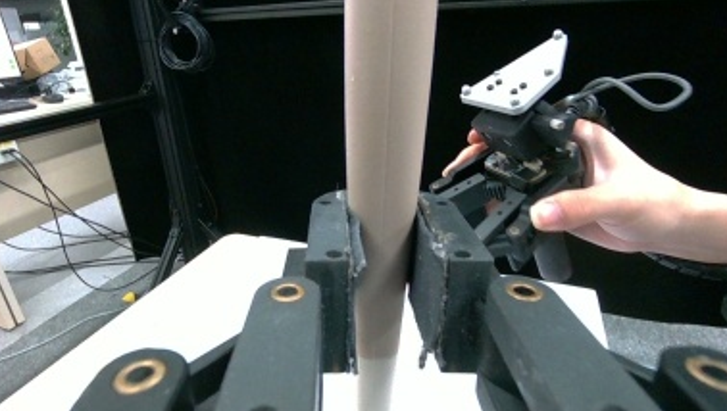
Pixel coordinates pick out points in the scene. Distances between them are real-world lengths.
The direct distance between the spot at pixel (318, 120) and the spot at pixel (441, 145) works out to 0.39 m.
The range from the camera to the spot at pixel (318, 120) is 1.31 m.
Looking through the camera, the spot at pixel (331, 52) is about 1.21 m away.
The spot at pixel (183, 246) sits deeper in the scene than the spot at pixel (129, 333), by 1.04 m.
With the spot at pixel (454, 171) set to zero depth, the spot at pixel (441, 145) sits at 0.91 m.
A string stretched from the spot at pixel (183, 246) to the spot at pixel (331, 52) would measure 0.91 m.
The distance separating the spot at pixel (454, 171) and the spot at pixel (447, 160) is roughly 0.95 m.
The distance between the lens and the spot at pixel (447, 160) is 1.25 m.
